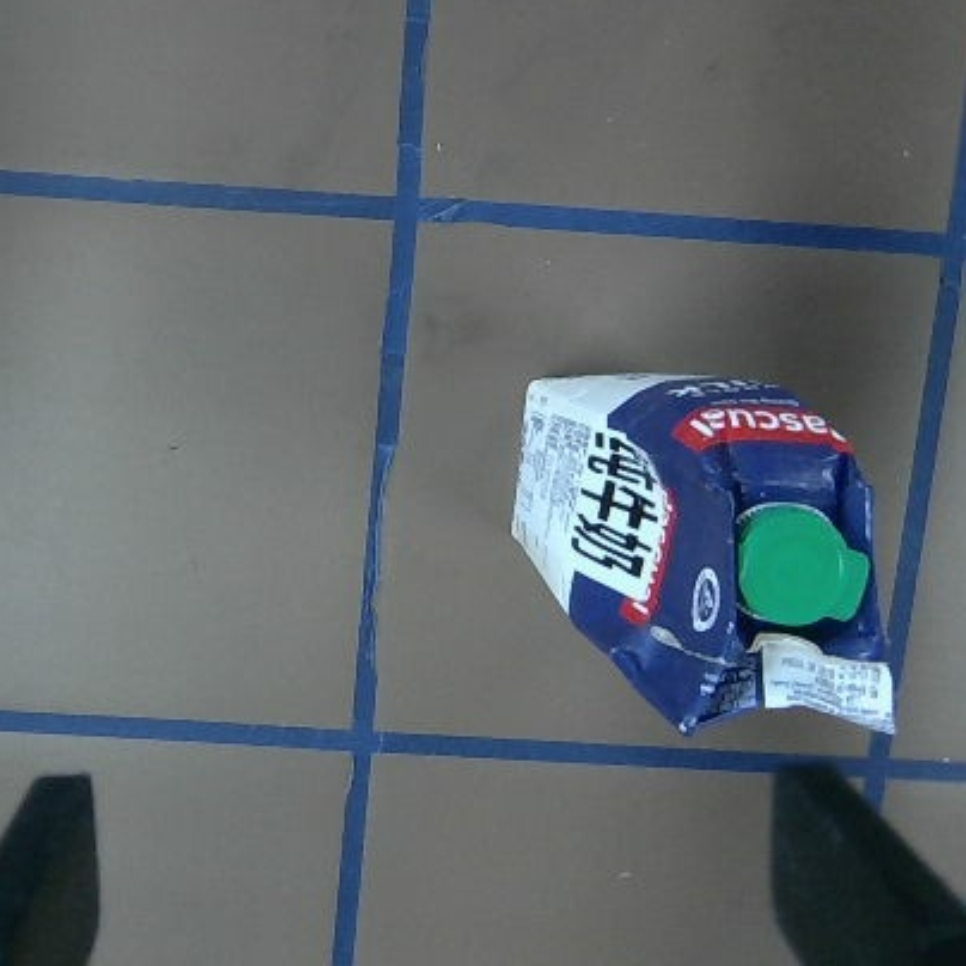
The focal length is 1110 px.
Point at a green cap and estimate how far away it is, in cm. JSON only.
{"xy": [804, 577], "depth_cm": 29.7}
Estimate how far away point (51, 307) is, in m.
0.47
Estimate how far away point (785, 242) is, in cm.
47.5
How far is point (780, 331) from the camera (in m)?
0.48
